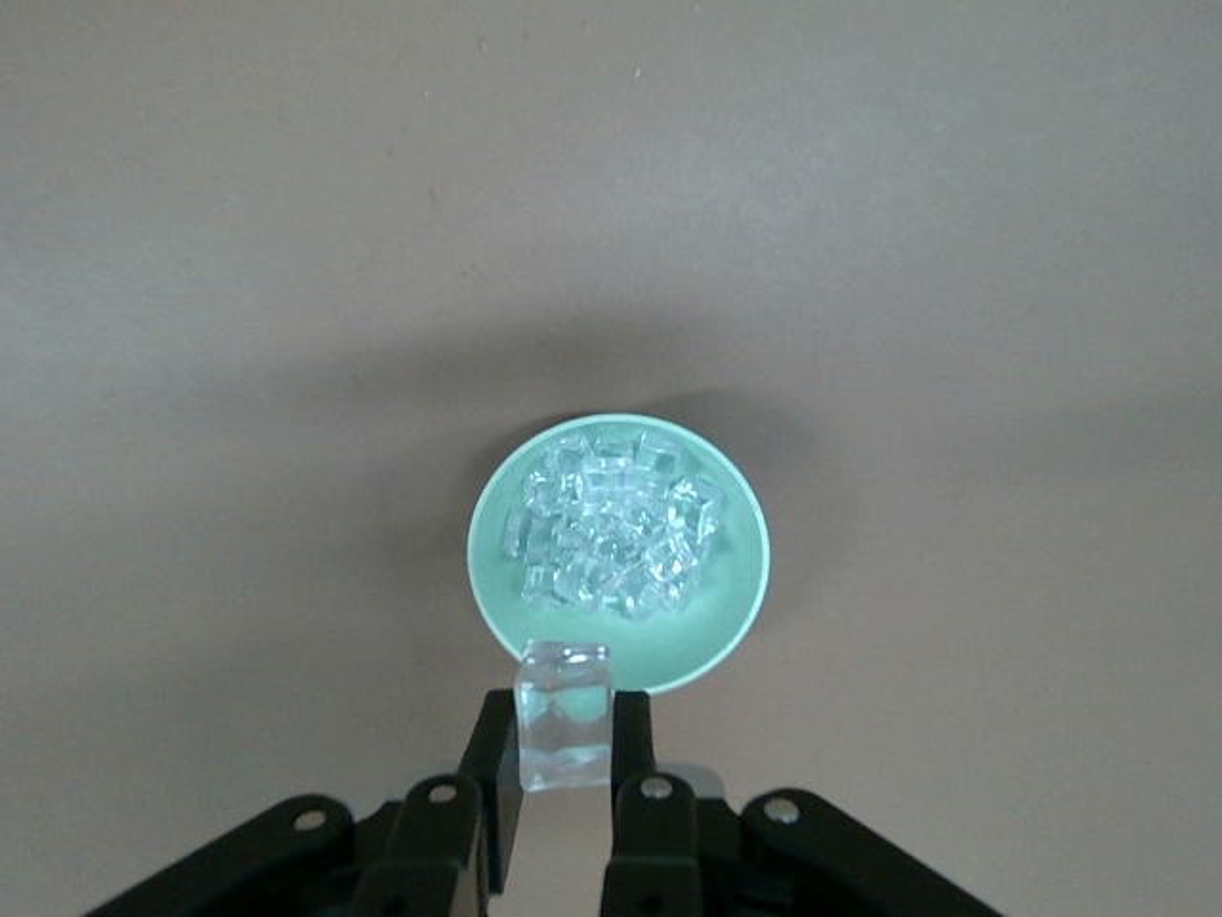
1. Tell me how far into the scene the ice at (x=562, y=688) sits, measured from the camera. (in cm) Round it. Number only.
15
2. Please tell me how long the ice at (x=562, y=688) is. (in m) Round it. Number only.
0.03
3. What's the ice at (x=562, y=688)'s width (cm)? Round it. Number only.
2
